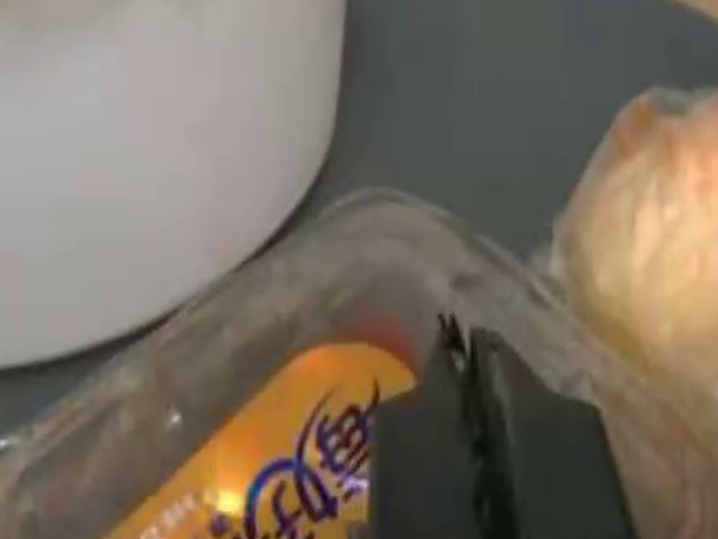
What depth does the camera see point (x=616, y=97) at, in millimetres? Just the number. 297
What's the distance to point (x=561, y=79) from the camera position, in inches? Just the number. 12.0
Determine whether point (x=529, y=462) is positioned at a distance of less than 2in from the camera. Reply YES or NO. NO
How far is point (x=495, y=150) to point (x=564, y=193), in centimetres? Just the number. 2.9
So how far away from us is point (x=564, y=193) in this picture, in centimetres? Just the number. 26.2
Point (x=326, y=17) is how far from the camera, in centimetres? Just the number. 24.4
